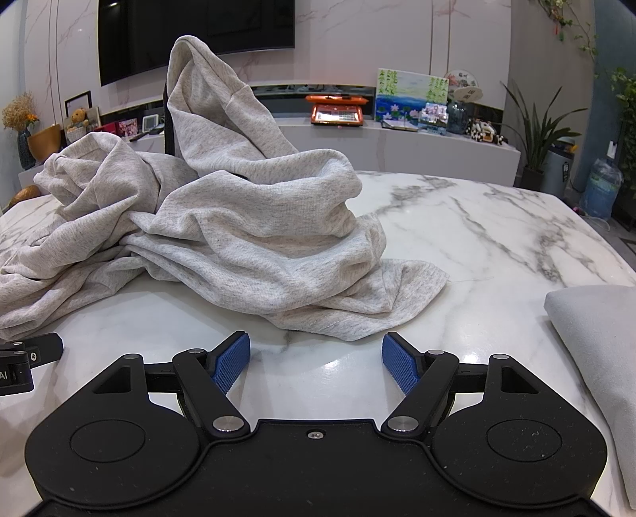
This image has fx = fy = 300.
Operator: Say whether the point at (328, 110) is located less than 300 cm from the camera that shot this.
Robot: yep
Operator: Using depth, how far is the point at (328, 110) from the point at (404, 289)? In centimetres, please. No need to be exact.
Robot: Taking depth into account, the point at (328, 110) and the point at (404, 289) are 127 cm apart.
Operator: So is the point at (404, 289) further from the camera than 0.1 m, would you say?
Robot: yep
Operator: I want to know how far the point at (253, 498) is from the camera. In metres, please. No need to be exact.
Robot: The camera is separated from the point at (253, 498) by 0.04 m.
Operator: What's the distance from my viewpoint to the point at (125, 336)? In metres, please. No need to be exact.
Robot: The depth of the point at (125, 336) is 0.16 m.
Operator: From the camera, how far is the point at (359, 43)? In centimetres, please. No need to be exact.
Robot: The point at (359, 43) lies at roughly 118 cm from the camera.
